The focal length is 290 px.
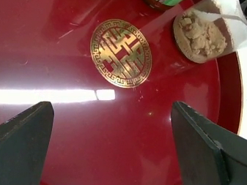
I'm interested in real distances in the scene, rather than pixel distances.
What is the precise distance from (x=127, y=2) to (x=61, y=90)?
0.123m

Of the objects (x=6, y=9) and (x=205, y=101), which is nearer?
(x=6, y=9)

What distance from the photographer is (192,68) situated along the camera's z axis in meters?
0.326

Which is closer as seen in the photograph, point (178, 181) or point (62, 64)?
point (62, 64)

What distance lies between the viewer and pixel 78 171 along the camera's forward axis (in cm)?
22.6

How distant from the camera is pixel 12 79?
21.3 cm

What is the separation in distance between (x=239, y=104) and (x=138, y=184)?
0.495 feet

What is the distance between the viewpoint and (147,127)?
27.2 cm

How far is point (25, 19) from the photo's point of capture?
229mm

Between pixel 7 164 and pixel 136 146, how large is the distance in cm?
17.6

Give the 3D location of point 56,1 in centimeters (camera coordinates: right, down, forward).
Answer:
(-5.9, -8.1, 24.8)

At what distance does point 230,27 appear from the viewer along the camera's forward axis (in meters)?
0.273

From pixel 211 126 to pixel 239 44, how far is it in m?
0.207

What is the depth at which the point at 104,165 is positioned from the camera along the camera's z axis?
9.42 inches

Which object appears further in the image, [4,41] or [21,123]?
[4,41]

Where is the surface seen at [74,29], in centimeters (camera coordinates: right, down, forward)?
(-4.4, -5.6, 25.2)

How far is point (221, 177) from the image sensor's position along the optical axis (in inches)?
3.03
